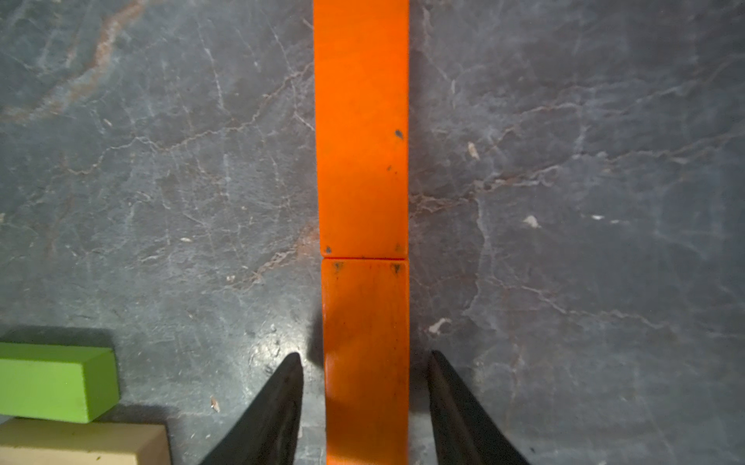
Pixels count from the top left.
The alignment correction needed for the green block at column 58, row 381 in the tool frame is 0.13 m left and 0.02 m down.
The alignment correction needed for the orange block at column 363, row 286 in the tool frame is 0.00 m left and 0.03 m up.
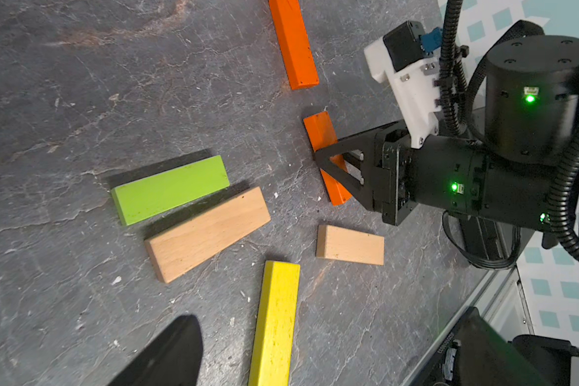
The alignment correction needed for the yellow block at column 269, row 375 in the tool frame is 0.04 m left and 0.17 m down.
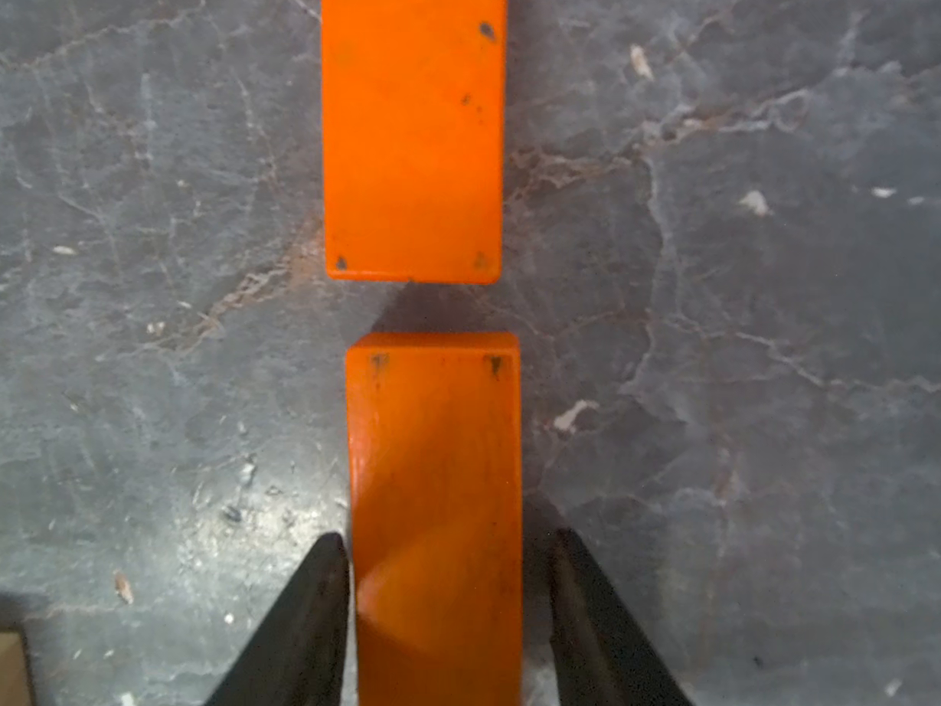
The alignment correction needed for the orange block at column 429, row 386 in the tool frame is 0.00 m left and 0.04 m up.
